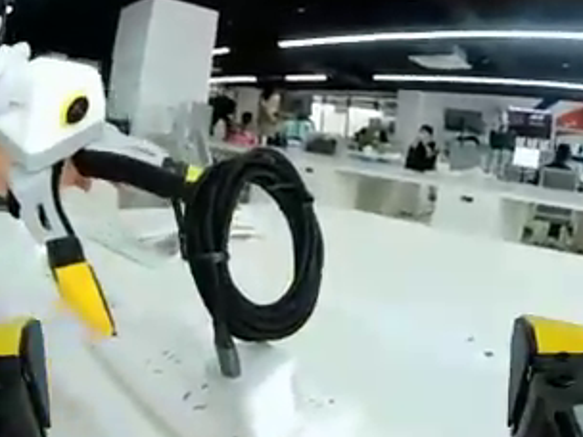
Query: Looking at this photo, what's the depth of point (574, 100)? (Unit: metres)
Result: 4.1 metres
Query: Point (263, 81) nearer to the lens than point (183, 127)?
Result: no
Query: What distance is there between point (574, 100) and point (378, 71)? (Unit: metres)
Result: 2.7 metres
Query: What distance is point (378, 71) from the camera at? (Unit: metres)
Result: 4.9 metres
